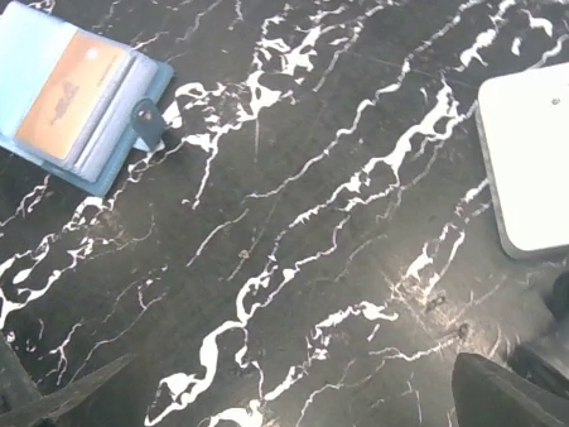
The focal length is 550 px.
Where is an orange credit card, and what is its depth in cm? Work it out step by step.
Position in the image: (81, 75)
Edge pixels: (39, 148), (103, 42)
Apparent span = √((103 − 39)² + (148 − 42)²) = 124 px
Actual span ≈ 8.5 cm
Depth = focal length × actual span / apparent span = 550 × 8.5 / 124 = 37.7 cm
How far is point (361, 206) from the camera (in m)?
0.340
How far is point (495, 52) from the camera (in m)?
0.341
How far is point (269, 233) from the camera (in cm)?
34.9
